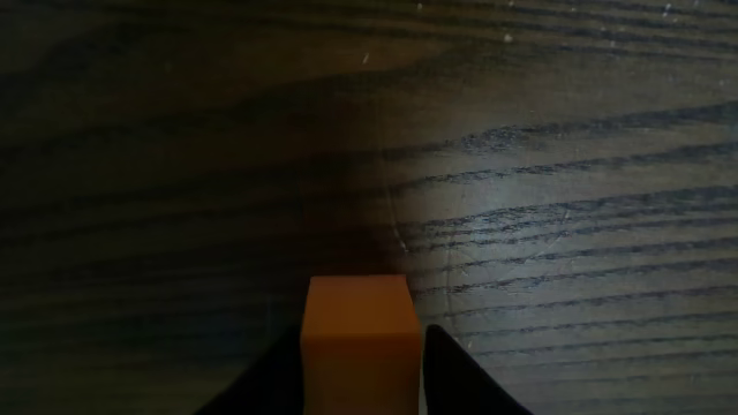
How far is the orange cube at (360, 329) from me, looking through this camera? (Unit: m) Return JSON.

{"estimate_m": 0.080}

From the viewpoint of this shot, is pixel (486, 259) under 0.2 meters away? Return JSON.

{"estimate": true}

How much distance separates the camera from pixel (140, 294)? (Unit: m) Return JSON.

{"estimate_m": 0.101}

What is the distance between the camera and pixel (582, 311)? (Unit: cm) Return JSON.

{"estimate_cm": 10.9}

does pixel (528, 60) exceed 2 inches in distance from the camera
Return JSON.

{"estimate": true}

